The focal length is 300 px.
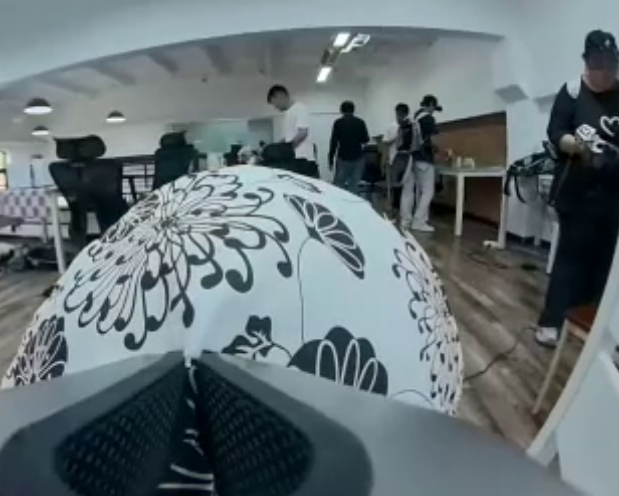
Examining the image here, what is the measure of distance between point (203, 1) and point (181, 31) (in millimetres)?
394

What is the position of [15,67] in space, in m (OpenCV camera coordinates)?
(-3.396, -2.175, 2.022)

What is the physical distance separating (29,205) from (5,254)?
70.7 centimetres

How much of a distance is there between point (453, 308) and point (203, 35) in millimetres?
3096

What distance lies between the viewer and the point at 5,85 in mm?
2089

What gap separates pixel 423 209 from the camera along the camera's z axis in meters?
3.930

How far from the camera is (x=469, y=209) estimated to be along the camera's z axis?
437.0 centimetres

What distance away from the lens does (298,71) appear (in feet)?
18.950

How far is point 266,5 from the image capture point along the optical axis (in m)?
2.383

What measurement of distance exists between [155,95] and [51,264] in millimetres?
4340

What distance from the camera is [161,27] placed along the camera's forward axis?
7.477ft

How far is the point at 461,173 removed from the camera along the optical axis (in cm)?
347.9

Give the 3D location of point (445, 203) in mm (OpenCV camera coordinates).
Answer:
(2229, -658, 5063)

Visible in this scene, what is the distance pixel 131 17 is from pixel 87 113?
316.3cm

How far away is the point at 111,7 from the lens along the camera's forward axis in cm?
208.2

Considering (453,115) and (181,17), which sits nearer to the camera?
(181,17)

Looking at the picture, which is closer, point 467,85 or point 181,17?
point 181,17

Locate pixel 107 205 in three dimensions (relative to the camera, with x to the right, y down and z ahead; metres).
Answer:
(-1.282, -0.248, 1.628)

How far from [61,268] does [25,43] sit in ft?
9.662

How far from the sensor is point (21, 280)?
1.703 m
